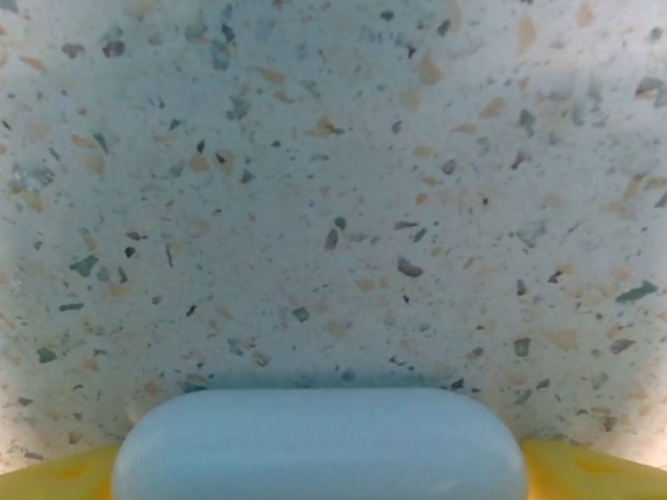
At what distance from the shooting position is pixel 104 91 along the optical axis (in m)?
0.06

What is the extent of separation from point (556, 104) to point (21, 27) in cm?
6.4

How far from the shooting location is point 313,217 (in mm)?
71

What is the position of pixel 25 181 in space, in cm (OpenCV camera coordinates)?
(-4.0, -0.9, 6.8)

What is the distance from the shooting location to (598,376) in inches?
3.30

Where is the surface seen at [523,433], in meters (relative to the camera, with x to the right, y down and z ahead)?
(0.032, 0.031, 0.088)

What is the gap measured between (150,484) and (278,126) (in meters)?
0.05

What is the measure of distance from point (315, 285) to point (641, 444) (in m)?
0.06

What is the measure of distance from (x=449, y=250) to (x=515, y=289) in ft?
0.04

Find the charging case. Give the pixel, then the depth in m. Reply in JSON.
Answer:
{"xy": [317, 462], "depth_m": 0.068}

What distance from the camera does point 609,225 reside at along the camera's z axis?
7.3cm

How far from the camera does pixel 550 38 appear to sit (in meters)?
0.06

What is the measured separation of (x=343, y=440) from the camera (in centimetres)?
6.9

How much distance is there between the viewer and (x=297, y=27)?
0.06m

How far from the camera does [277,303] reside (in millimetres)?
77
